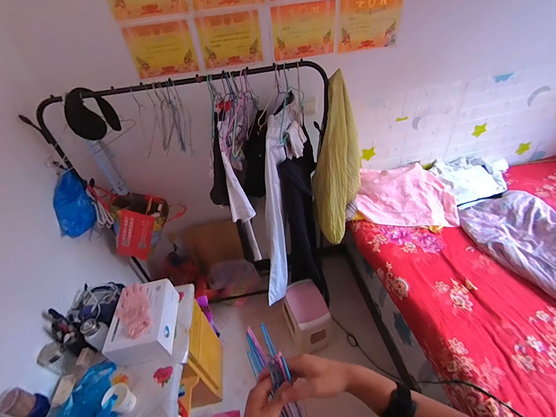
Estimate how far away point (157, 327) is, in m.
0.91
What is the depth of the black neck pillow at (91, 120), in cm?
94.6
